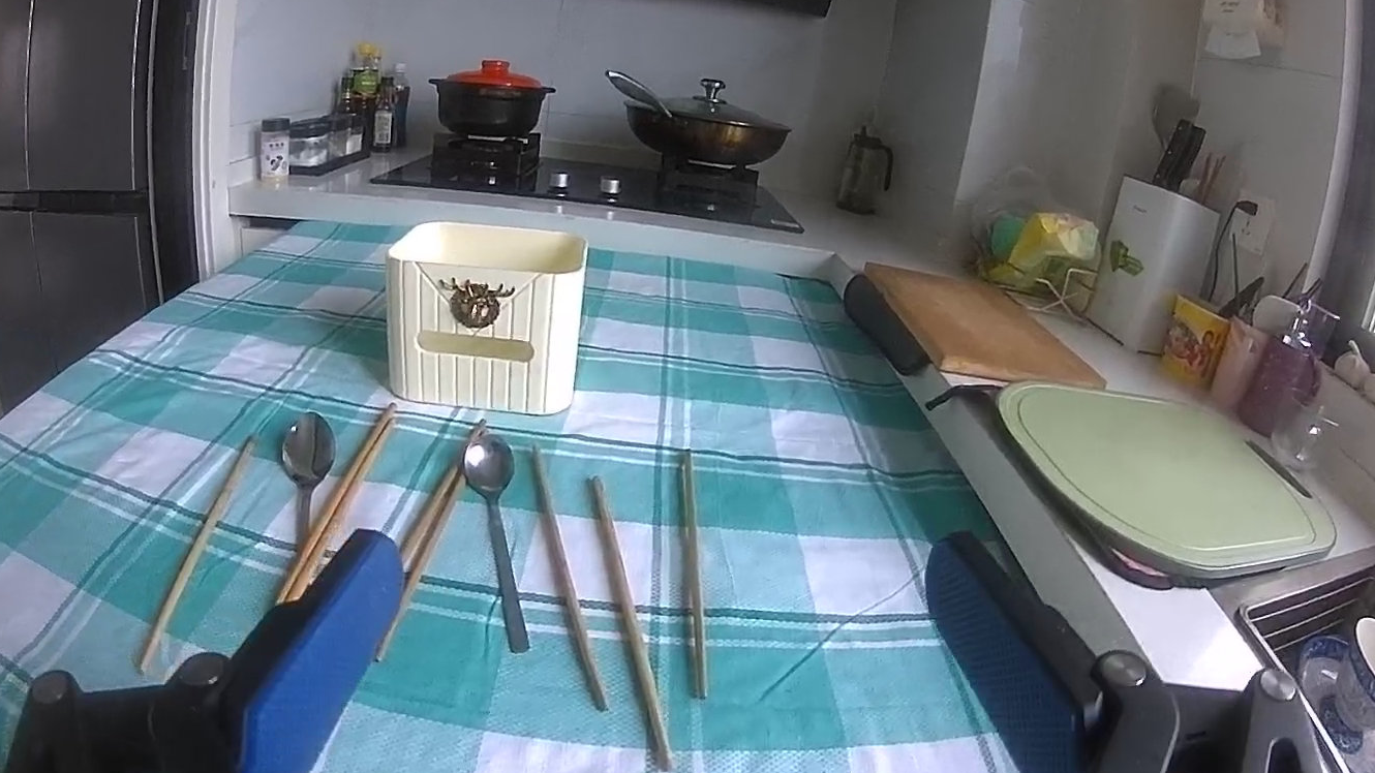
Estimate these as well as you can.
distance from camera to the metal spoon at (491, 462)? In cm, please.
42.9 centimeters

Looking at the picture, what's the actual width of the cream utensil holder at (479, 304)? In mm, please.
158 millimeters

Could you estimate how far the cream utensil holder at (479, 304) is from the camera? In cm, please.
47.7 centimeters

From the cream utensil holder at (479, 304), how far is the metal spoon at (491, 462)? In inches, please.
4.9 inches

